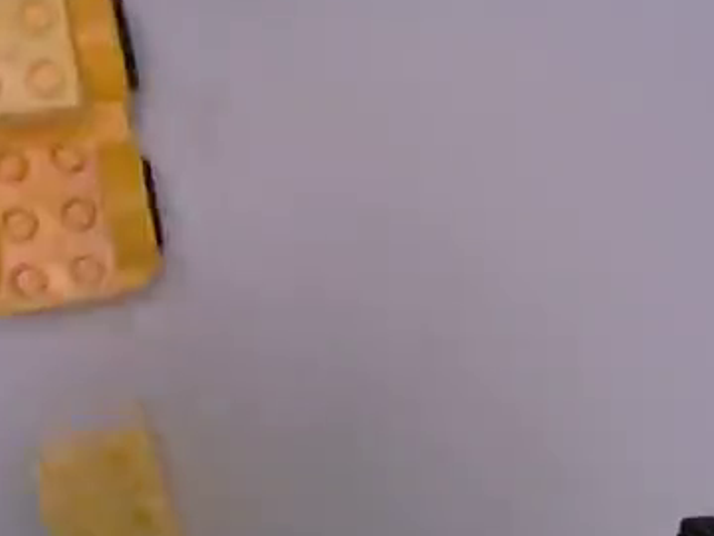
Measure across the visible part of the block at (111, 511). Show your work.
True size ≈ 3.3 cm
Edges: (49, 532), (169, 493)
Apparent size = √((169 - 49)² + (532 - 493)²) = 126 px
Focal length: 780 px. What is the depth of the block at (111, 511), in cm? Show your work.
Depth = focal length · true size / apparent size = 780 · 3.3 / 126 = 20.4 cm
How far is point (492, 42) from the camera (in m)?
0.252
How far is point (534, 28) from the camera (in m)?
0.254
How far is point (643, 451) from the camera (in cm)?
25.1
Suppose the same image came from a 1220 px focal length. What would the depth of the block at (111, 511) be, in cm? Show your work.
Depth = focal length · true size / apparent size = 1220 · 3.3 / 126 = 32.0 cm
